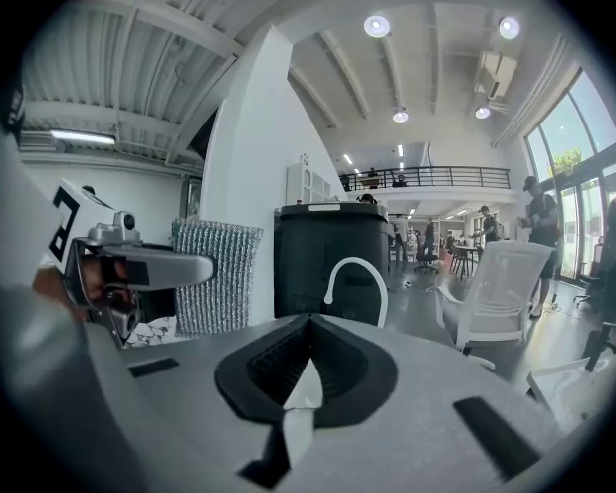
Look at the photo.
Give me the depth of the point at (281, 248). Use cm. 72.8cm
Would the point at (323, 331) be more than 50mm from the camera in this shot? yes
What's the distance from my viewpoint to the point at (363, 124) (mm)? 4467mm
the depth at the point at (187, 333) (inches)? 4.8in
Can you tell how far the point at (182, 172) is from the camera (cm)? 253.5cm
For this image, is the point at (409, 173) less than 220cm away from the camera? no
